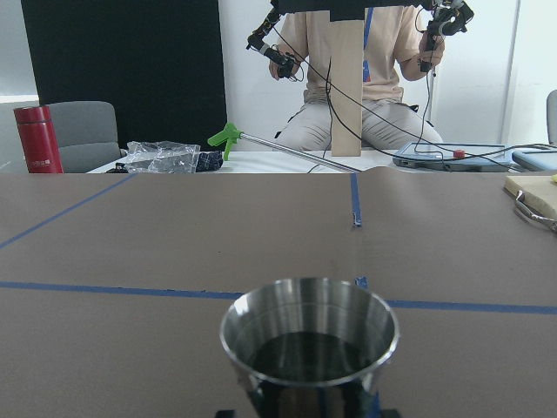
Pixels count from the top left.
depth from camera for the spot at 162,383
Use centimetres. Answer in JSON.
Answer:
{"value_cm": 25.1}
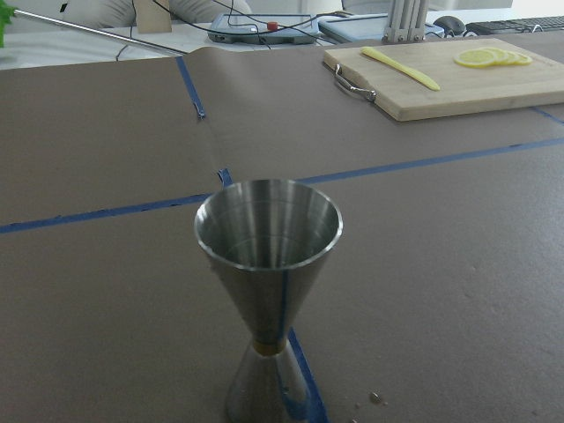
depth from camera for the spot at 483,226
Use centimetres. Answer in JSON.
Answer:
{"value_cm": 31.8}
